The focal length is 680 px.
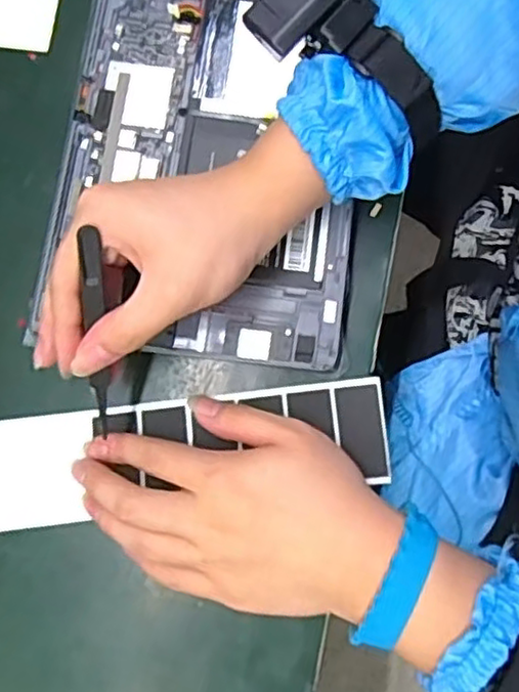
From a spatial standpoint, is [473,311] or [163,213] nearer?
[163,213]

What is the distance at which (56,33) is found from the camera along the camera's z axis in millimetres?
407

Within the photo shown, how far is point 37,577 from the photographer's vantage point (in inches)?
15.67

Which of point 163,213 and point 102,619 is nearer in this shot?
point 163,213

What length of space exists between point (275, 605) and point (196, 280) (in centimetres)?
17.1

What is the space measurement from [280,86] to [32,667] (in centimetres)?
33.7

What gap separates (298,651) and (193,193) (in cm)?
24.1

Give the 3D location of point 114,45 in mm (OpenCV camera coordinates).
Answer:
(-86, -182, 387)

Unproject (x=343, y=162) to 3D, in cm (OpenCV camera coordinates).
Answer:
(4.2, -9.2, 31.8)

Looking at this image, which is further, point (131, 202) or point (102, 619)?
point (102, 619)

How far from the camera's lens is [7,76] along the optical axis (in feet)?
1.341

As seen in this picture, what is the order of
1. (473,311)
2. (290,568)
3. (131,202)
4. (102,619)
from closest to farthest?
(131,202) → (290,568) → (102,619) → (473,311)

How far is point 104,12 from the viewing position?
390 mm

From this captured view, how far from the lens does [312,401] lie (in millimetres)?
389

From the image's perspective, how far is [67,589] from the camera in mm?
396

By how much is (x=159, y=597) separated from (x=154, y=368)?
11.8 centimetres

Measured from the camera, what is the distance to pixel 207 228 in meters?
0.308

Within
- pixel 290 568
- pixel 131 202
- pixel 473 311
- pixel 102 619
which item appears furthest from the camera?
pixel 473 311

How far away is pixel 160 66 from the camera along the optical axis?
386 millimetres

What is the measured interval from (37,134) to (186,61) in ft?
0.329

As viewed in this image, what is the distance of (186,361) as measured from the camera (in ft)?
1.300

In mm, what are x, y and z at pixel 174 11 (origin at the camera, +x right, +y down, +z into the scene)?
(-50, -200, 378)

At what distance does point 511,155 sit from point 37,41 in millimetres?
366
